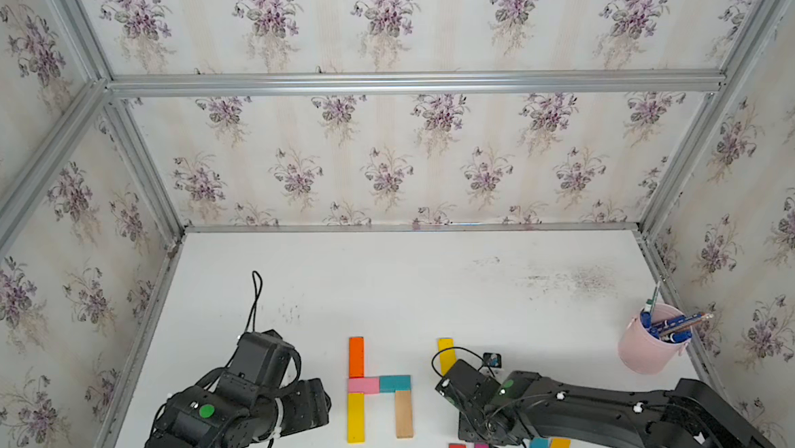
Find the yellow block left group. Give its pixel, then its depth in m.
(356, 402), 0.933 m
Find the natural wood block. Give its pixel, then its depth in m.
(404, 405), 0.925 m
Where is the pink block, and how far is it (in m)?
(355, 383), 0.961 m
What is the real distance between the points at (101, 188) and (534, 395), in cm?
86.4
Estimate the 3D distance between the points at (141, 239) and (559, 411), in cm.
97.6
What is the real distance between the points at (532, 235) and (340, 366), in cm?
59.9
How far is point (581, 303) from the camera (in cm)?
109.7
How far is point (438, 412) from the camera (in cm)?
92.3
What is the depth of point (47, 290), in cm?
86.7
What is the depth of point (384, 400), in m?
0.94
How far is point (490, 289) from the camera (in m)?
1.13
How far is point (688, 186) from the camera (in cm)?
113.3
